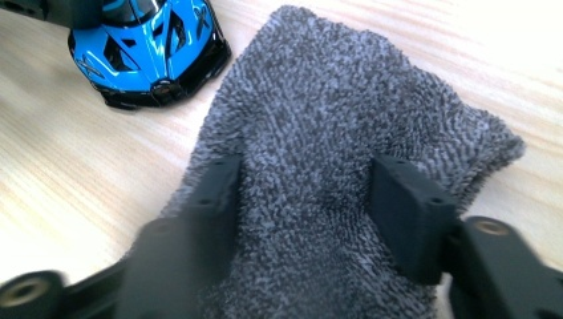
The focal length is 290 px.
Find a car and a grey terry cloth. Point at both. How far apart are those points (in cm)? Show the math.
Car: pixel (148, 56), depth ≈ 12.7 cm
Grey terry cloth: pixel (325, 103), depth ≈ 9.9 cm
Gap across the image ≈ 7.9 cm
Depth gap = 12.7 - 9.9 = 2.8 cm
Distance = √(gap across the image² + depth gap²) = √(7.9² + 2.8²) = 8.4 cm
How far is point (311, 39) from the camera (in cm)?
11.1
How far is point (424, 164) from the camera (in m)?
0.096
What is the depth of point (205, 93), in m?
0.141
